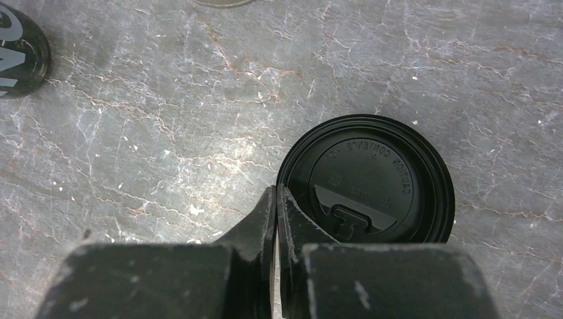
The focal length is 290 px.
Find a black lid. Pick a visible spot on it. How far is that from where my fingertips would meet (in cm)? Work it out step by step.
Where the fingertips would meet: pixel (277, 192), depth ≈ 15.0 cm
Black lid: pixel (364, 175), depth ≈ 15.7 cm
Forward = object depth - fingertip depth = 15.7 - 15.0 = 0.7 cm
Right of the fingertips ≈ 4.8 cm
Down from the fingertips ≈ -0.8 cm
Straight-line distance = √(forward² + right² + down²) = √(0.7² + 4.8² + (-0.8)²) = 4.9 cm
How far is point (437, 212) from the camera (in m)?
0.145
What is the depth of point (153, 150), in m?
0.208
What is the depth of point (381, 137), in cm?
15.5
